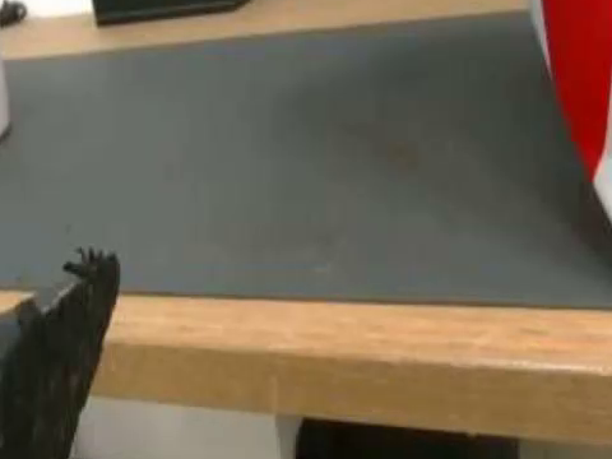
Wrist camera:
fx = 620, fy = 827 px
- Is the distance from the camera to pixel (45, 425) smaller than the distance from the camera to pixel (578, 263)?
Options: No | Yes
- Yes
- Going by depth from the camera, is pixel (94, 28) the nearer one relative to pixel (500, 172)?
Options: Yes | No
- No
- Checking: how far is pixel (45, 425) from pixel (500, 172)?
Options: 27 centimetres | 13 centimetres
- 27 centimetres
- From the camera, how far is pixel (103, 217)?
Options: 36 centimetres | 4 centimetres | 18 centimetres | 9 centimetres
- 36 centimetres
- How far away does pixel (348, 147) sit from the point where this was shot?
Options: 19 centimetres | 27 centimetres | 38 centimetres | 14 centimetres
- 38 centimetres
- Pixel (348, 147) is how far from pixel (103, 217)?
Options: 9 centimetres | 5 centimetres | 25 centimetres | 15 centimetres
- 15 centimetres
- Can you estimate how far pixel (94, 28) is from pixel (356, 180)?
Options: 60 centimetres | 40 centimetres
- 60 centimetres
